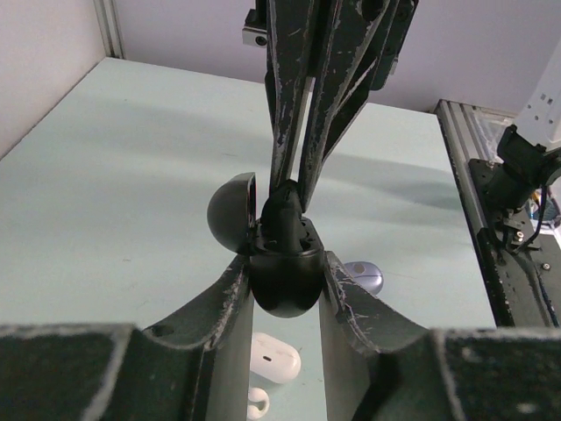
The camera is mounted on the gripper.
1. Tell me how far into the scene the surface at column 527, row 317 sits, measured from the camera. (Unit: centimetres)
46.8 centimetres
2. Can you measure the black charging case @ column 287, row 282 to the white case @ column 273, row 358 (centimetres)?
29.7 centimetres
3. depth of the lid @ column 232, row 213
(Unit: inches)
4.7 inches
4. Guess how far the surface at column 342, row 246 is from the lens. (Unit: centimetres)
51.9 centimetres
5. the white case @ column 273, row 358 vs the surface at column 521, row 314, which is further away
The surface at column 521, row 314
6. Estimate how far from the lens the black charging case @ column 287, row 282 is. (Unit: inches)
4.5 inches
